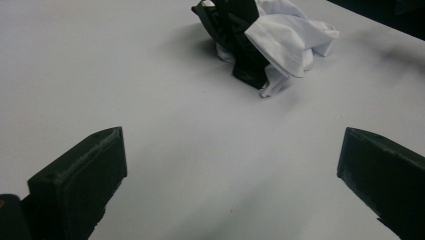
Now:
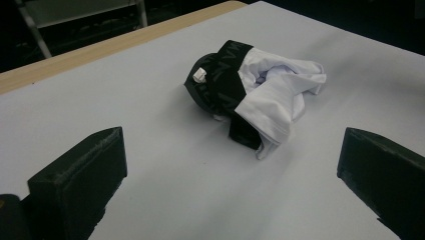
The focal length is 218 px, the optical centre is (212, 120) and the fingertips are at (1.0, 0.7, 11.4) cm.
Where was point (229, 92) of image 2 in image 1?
[240, 13]
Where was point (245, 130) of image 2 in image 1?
[250, 64]
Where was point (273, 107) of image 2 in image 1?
[286, 32]
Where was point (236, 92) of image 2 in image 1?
[248, 13]
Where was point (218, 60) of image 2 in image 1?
out of view
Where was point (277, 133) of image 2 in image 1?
[288, 61]
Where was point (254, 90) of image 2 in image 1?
[267, 15]
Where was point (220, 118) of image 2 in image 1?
[224, 55]
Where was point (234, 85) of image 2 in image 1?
[247, 4]
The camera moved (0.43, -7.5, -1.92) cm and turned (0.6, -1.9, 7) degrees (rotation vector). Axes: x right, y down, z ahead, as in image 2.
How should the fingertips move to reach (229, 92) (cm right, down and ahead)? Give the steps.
In image 1: (240, 13)
Lens distortion: small
With the camera's turn undone = (240, 13) rotated by (-0.6, 1.9, -7) degrees = (234, 12)
Shift in y = 12 − 92 = -80 px
Pixels from centre = 12 − 120 = -108 px
Depth = (focal length × move down − pixels from centre × move ahead) ÷ shift = (218 × (-7.5) − (-108) × (-1.92)) ÷ (-80) = (-1635 − 207.36) ÷ (-80) = -1842.36 ÷ (-80) = 23.0 cm
Right of the camera = (x − centre x) × depth ÷ focal length = (229 − 212) × 23.0 ÷ 218 = 1.8 cm
Down from the camera = (y − centre y) × depth ÷ focal length = (92 − 120) × 23.0 ÷ 218 = -3.0 cm
From the fingertips = (right, down, depth) − fingertips = (1.8, -3.0, 23.0) − (1.0, 0.7, 11.4) = (0.8, -3.7, 11.6) cm
Would closing now pinch that exact spot? no
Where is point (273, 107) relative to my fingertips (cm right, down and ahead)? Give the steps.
In image 1: (286, 32)
Lens distortion: small
With the camera's turn undone = (286, 32) rotated by (-0.6, 1.9, -7) degrees = (283, 25)
Shift in y = 25 − 107 = -82 px
Pixels from centre = 25 − 120 = -95 px
Depth = (focal length × move down − pixels from centre × move ahead) ÷ shift = (218 × (-7.5) − (-95) × (-1.92)) ÷ (-82) = (-1635 − 182.4) ÷ (-82) = -1817.4 ÷ (-82) = 22.2 cm
Right of the camera = (x − centre x) × depth ÷ focal length = (273 − 212) × 22.2 ÷ 218 = 6.2 cm
Down from the camera = (y − centre y) × depth ÷ focal length = (107 − 120) × 22.2 ÷ 218 = -1.3 cm
From the fingertips = (right, down, depth) − fingertips = (6.2, -1.3, 22.2) − (1.0, 0.7, 11.4) = (5.2, -2.0, 10.8) cm
Would closing now pinch that exact spot? no
